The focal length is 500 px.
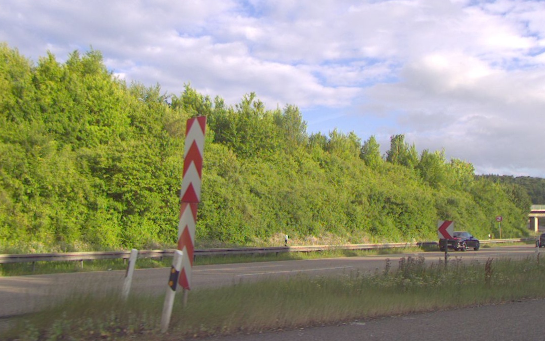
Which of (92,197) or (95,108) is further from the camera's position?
(95,108)

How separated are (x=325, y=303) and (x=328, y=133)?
2236 inches

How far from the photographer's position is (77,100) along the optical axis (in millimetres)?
34776

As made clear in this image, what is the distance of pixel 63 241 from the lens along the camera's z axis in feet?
78.6

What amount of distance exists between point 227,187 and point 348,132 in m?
39.6

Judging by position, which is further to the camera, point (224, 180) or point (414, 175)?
point (414, 175)

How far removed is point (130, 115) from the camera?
39.7m

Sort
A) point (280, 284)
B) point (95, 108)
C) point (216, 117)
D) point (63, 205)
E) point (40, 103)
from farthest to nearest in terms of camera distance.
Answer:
point (216, 117)
point (95, 108)
point (40, 103)
point (63, 205)
point (280, 284)

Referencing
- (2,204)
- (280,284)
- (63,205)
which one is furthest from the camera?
(63,205)

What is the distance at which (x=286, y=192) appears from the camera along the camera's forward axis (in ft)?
124

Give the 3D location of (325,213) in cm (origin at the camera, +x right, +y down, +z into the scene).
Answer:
(439, 347, 4135)

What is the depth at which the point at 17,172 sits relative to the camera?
2600cm

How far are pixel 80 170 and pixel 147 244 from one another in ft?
19.6

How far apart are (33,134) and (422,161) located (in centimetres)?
6216

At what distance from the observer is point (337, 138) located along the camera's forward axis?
61749 millimetres

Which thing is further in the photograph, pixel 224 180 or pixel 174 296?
pixel 224 180

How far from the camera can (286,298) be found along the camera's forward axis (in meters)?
7.55

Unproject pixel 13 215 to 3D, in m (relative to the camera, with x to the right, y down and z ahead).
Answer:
(-12.59, 2.08, 23.32)

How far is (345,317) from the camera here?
699cm

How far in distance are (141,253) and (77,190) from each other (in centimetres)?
583

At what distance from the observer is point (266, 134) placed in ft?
160

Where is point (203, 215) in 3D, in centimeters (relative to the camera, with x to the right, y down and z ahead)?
(-441, 273, 3116)

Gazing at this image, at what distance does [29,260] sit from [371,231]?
30.6m
